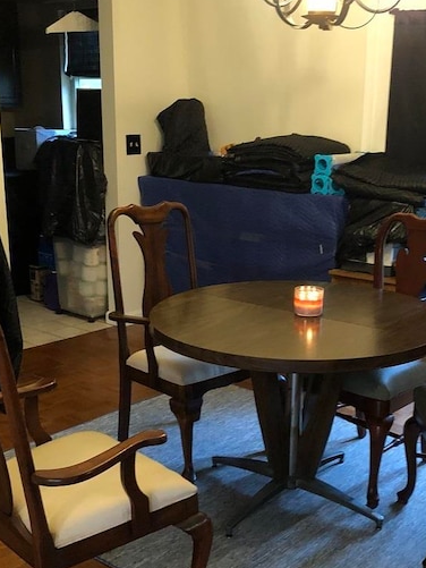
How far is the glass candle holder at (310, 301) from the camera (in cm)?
240.5
